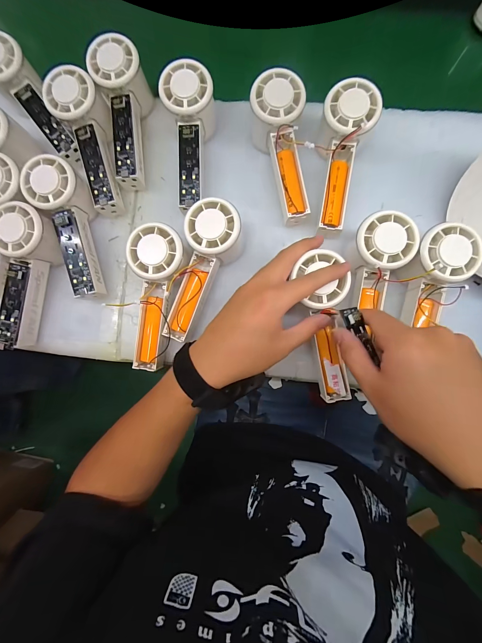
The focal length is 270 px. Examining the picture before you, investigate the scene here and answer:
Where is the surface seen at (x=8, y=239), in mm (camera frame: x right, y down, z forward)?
(-243, -86, 285)

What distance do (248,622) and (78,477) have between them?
20.6 cm

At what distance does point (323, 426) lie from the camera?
455mm

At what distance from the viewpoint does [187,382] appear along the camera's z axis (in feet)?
0.789

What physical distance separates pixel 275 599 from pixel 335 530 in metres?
0.110

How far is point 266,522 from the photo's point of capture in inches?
11.49

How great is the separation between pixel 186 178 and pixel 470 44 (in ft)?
1.481

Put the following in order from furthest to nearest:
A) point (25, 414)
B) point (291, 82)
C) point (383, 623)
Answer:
point (25, 414) → point (291, 82) → point (383, 623)

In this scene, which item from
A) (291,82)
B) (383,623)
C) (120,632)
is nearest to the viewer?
(120,632)

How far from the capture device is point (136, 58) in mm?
301

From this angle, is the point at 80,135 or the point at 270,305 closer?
the point at 270,305

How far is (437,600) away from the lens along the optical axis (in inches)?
8.61

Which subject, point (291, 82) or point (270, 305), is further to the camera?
point (291, 82)

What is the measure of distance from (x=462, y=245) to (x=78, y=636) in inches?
16.40

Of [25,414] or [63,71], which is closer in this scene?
[63,71]

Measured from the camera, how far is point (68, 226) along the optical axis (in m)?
0.297

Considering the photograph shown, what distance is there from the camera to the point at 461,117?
0.321 m

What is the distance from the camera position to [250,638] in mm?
173

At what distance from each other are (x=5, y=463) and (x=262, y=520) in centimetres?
120.0

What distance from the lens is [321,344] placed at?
28.0cm

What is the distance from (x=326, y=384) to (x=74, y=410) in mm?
1156

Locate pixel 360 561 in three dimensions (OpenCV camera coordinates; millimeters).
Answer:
(109, 218, 248)

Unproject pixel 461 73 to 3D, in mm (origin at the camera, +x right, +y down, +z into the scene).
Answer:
(332, -372, 410)
